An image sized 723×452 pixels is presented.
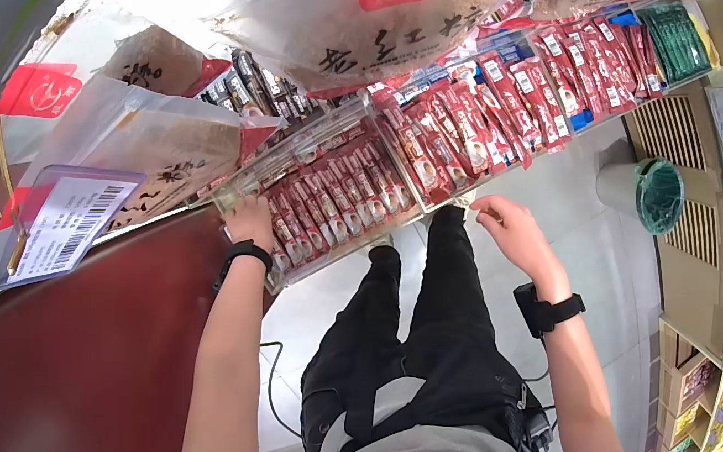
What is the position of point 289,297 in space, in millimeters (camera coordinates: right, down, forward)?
(-277, 269, 1258)

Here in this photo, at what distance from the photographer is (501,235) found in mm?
368

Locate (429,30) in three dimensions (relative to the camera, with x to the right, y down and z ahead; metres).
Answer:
(0.037, -0.114, 0.171)

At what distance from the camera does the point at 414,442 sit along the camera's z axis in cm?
27.0

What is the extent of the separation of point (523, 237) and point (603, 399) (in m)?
0.206

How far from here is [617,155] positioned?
105.7cm

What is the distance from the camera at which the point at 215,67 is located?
0.261 m

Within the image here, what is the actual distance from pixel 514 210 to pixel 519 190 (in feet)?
2.670

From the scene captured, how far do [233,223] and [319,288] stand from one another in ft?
2.497

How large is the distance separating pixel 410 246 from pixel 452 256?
1.269 ft

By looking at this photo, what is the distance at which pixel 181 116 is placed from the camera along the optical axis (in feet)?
0.477

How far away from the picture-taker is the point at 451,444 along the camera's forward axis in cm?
26.5

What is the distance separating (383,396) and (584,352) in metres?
0.238

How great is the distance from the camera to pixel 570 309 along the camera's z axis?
0.314m

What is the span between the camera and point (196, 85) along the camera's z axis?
256 millimetres

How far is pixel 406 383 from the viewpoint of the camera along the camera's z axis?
0.372 m

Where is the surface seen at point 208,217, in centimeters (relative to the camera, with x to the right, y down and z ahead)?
(-29.1, -2.1, 59.9)
